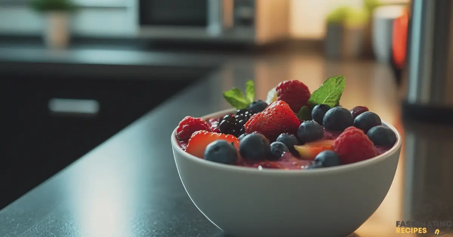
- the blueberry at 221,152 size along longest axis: 17mm
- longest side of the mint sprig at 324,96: 36mm
